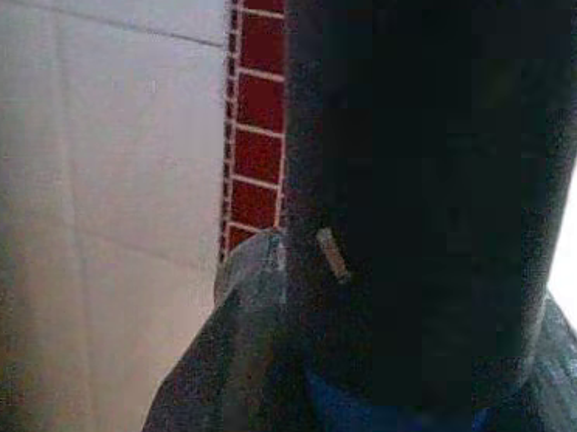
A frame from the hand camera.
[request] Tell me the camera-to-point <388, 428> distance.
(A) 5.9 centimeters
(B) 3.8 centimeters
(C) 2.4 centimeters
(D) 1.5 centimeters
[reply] A
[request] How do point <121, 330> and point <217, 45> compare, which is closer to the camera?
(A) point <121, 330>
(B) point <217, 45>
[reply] B
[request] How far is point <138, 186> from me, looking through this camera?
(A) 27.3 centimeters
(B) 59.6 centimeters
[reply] B
